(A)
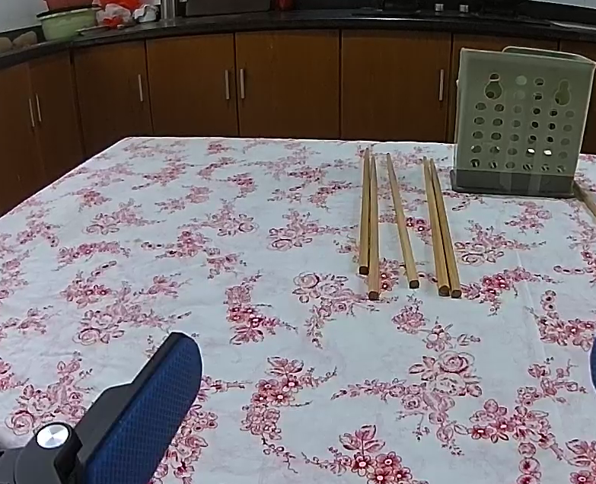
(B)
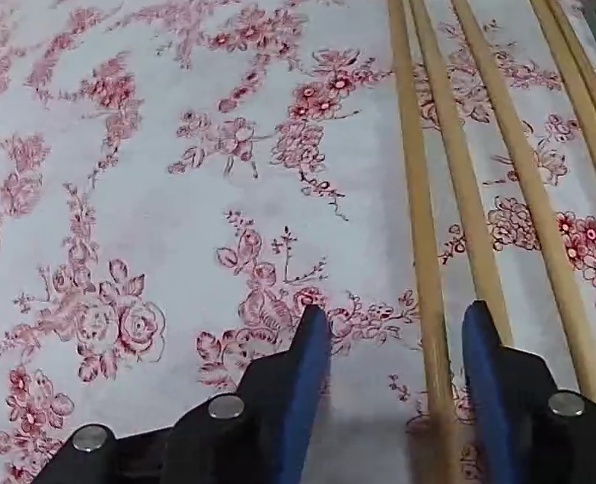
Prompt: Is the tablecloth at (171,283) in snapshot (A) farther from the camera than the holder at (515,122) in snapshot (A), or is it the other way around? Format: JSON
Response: {"value": "holder"}

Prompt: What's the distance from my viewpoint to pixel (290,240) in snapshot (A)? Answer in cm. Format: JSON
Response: {"value_cm": 38}

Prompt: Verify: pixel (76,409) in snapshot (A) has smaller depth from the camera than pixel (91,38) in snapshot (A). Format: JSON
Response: {"value": true}

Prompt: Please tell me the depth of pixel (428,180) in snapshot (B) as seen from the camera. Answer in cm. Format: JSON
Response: {"value_cm": 15}

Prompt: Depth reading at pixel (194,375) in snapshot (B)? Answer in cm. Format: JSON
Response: {"value_cm": 13}

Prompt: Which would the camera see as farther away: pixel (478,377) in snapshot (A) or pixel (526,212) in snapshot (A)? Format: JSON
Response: {"value": "pixel (526,212) in snapshot (A)"}

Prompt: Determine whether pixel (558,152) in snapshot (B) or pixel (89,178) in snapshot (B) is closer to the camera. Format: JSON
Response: {"value": "pixel (558,152) in snapshot (B)"}

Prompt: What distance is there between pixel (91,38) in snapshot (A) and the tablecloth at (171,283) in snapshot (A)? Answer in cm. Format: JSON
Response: {"value_cm": 180}

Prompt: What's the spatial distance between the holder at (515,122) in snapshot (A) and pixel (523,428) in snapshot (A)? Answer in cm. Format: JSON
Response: {"value_cm": 31}

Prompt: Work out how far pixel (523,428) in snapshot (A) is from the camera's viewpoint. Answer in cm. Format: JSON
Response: {"value_cm": 20}

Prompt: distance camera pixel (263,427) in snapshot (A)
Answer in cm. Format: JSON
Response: {"value_cm": 22}

